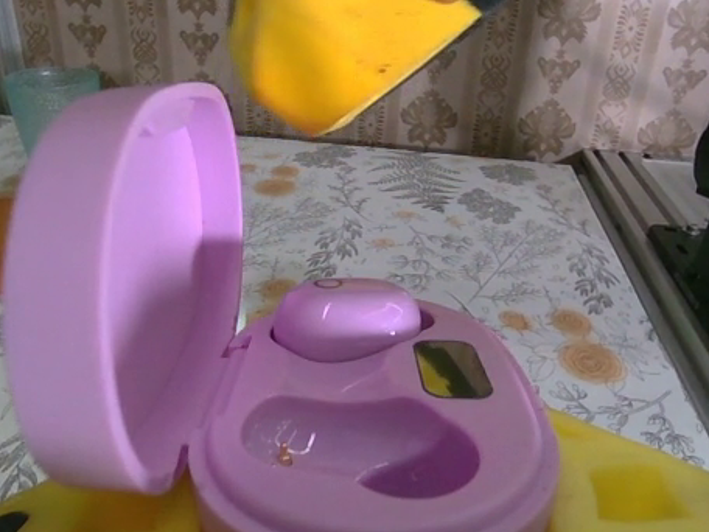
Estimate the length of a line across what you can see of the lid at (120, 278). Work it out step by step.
Real size ≈ 3.6 cm
Endpoints: (110, 487), (131, 89)
Size in the image = √((131 − 110)² + (487 − 89)²) = 399 px
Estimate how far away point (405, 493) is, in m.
0.063
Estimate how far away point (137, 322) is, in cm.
7.0
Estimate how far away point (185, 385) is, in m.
0.076
